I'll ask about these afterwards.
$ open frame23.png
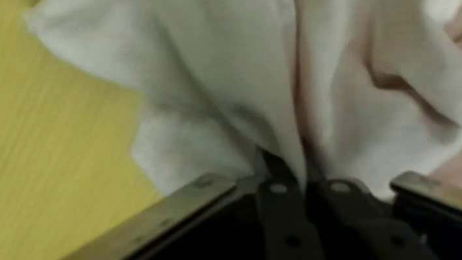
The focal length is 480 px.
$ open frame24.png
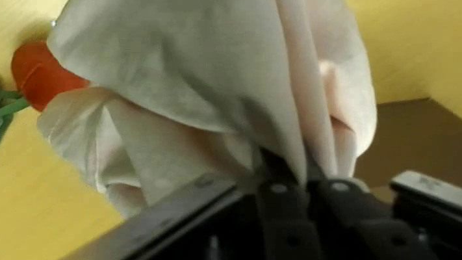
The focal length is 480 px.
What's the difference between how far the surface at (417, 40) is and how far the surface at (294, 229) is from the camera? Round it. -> 0.54 m.
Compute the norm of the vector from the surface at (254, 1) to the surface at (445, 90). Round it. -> 0.63 m.
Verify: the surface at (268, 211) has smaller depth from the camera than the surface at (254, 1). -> Yes.
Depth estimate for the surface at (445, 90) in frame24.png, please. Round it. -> 0.71 m.
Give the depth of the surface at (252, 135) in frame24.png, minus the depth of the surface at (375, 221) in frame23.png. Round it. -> 0.04 m.
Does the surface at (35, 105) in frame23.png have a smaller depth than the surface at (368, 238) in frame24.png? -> No.
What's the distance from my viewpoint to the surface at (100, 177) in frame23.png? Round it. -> 0.33 m.
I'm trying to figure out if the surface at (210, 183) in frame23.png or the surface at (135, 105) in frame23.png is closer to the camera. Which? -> The surface at (210, 183) in frame23.png.
